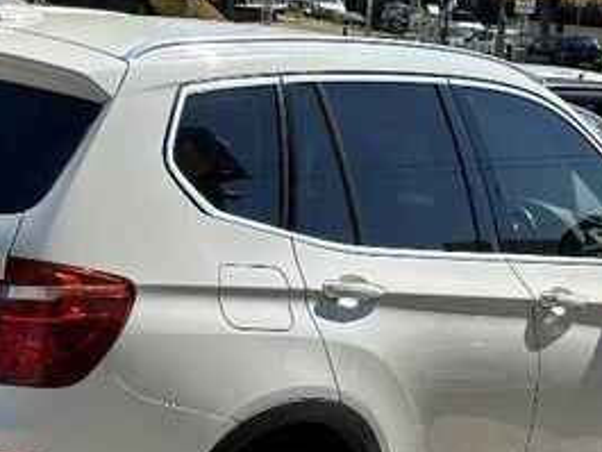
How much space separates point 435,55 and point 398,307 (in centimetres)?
100

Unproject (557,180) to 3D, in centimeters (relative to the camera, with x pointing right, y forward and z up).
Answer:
(78, 586, 14)

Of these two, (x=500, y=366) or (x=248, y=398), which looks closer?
(x=248, y=398)

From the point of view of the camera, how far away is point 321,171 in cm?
497

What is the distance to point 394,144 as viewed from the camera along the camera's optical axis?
5273 mm

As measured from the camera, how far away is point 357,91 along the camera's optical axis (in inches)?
206

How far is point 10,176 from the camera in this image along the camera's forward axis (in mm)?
4293

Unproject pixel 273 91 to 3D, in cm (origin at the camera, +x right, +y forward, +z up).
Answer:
(-7, 496, 35)

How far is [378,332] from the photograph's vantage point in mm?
4874

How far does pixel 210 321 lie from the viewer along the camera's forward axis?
14.5 ft

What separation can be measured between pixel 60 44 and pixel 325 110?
0.80 metres

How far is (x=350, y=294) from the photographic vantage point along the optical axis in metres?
4.82

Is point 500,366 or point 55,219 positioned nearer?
point 55,219

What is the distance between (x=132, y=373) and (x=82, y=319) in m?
0.18

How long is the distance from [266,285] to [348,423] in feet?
1.43

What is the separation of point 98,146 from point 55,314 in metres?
0.46

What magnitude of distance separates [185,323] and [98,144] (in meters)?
0.46

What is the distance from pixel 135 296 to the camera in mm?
4249

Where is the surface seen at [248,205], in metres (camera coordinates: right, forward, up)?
(-0.13, 4.71, 0.05)

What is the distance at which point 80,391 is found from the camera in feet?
13.5
